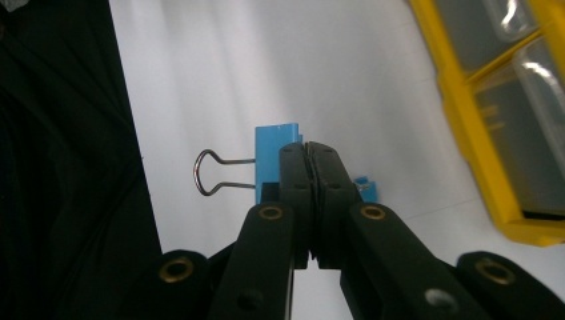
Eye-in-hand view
(1) How far back from the lens is the spot at x=168, y=248? A rough figure will do.
Solution: Approx. 27 cm.
(2) How far back from the lens is the spot at x=111, y=70? A rough figure will do.
Solution: Approx. 36 cm.
(3) How far back from the lens is the spot at x=133, y=271? A rough figure will do.
Solution: Approx. 33 cm.
(4) How far back from the lens is the spot at x=237, y=115? A rough figure will do.
Solution: Approx. 28 cm.
(5) How far back from the lens is the spot at x=360, y=138? A rough figure will do.
Solution: Approx. 28 cm.
(6) How far back from the lens is the spot at x=73, y=247? A rough figure will do.
Solution: Approx. 33 cm.
(7) Please tell me the depth of the spot at x=281, y=24 as seen from the camera. A rough figure will do.
Solution: Approx. 30 cm.
